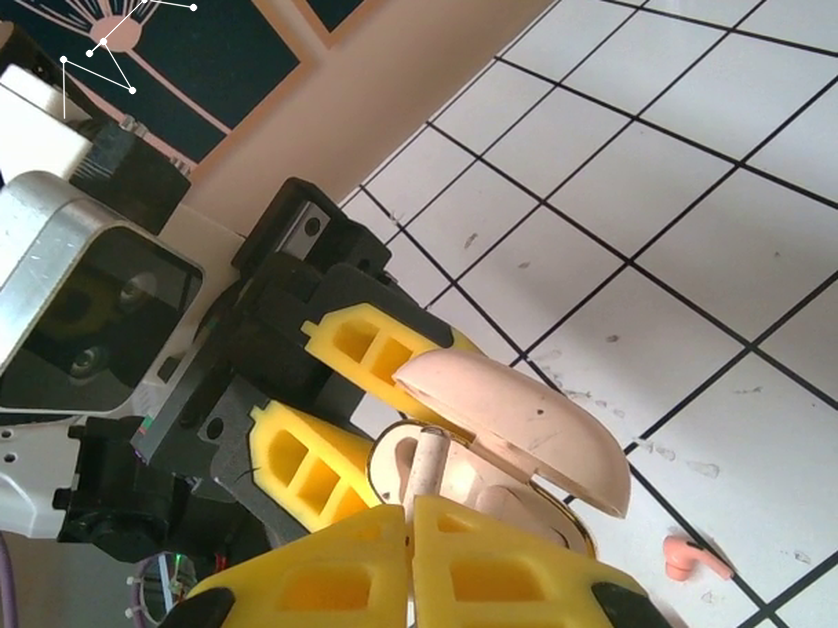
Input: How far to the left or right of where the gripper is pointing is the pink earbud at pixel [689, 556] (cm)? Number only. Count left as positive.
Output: -14.8
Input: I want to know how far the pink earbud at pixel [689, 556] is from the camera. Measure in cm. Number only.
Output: 27.7
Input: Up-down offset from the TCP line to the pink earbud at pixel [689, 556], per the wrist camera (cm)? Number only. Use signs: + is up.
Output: -15.7
